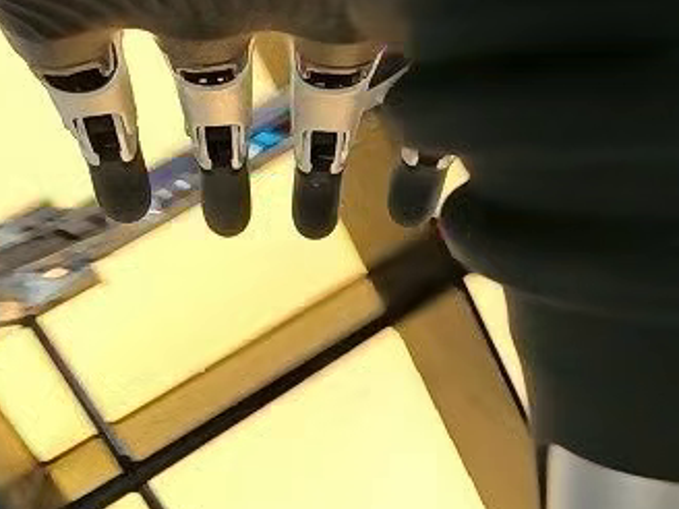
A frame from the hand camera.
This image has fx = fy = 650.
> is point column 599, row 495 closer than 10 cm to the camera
Yes
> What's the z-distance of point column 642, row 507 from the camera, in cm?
About 6.6 cm
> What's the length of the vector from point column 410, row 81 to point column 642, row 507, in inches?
About 1.9 in
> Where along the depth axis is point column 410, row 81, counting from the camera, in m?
About 0.067 m
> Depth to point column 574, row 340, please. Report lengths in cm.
About 6.5 cm
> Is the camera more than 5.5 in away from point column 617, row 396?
No
